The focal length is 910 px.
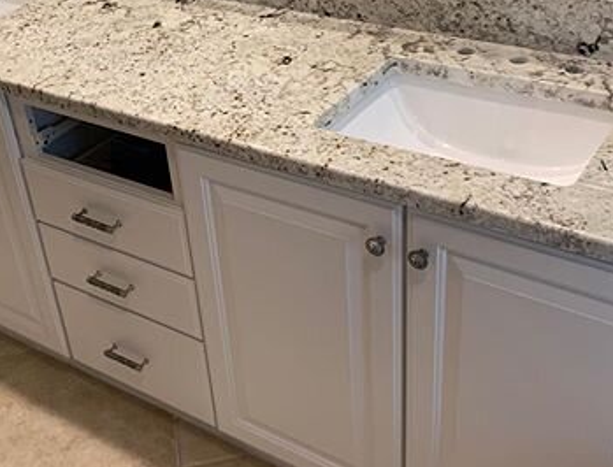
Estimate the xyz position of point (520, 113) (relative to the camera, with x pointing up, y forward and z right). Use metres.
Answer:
(0.19, 1.48, 0.34)

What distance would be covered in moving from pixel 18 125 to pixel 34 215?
0.20 m

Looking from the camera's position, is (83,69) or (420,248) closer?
(420,248)

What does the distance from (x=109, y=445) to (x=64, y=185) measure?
620 mm

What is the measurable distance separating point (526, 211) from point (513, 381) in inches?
11.8

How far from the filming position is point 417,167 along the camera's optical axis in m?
1.24

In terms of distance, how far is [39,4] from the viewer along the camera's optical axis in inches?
73.9

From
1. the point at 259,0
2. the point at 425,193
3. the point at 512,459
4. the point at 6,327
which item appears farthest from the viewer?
the point at 6,327

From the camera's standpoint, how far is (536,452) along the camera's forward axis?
1.37 m

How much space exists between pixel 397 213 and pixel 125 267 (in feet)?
2.12

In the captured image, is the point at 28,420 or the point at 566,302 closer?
the point at 566,302

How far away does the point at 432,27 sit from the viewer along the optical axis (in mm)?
1604

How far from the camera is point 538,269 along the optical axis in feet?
3.90

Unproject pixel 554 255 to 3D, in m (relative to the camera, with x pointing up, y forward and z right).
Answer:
(-0.03, 1.16, 0.31)

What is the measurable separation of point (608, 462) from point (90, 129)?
1098 millimetres

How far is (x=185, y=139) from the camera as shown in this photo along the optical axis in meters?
1.38

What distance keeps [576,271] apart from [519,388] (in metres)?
0.24

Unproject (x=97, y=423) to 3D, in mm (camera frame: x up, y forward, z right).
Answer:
(-423, 2012, -465)

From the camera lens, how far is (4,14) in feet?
6.39

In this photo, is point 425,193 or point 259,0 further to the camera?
point 259,0

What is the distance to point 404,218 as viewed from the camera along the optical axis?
1.26 metres

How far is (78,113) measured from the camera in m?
1.50

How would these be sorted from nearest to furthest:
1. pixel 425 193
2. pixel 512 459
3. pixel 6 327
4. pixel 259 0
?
1. pixel 425 193
2. pixel 512 459
3. pixel 259 0
4. pixel 6 327
